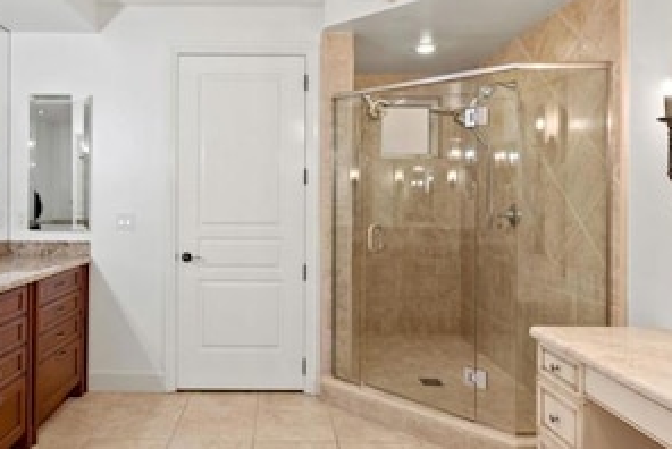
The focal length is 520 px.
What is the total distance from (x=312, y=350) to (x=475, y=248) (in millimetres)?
1270

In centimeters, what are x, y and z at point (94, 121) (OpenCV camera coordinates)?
(-168, -71, 332)

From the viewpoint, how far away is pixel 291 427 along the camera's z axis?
3016 mm

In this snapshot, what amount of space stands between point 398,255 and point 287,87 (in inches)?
56.0

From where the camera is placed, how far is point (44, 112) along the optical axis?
3.26 metres

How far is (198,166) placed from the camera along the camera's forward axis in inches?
135

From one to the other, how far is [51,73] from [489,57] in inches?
130

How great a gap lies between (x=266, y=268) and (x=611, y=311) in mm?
1990

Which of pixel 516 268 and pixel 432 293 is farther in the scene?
pixel 432 293

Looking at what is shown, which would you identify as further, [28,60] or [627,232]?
[28,60]

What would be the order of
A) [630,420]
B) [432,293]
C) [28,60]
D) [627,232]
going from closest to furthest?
[630,420] < [627,232] < [28,60] < [432,293]

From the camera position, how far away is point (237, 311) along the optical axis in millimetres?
3496

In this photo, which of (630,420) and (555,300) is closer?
(630,420)

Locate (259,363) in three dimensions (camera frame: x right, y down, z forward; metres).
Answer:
(-0.56, 0.95, 3.52)

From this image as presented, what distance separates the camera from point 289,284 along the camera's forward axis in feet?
11.6

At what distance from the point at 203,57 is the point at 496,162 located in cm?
201

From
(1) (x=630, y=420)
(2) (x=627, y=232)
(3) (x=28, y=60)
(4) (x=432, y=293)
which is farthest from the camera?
(4) (x=432, y=293)

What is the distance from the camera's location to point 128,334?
3.39m

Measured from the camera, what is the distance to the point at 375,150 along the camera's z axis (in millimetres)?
3595

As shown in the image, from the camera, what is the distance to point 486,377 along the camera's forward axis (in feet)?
10.1

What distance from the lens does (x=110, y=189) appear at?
3.35m

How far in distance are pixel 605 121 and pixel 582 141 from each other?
6.0 inches

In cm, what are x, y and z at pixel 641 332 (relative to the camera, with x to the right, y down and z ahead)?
(127, 46, 240)
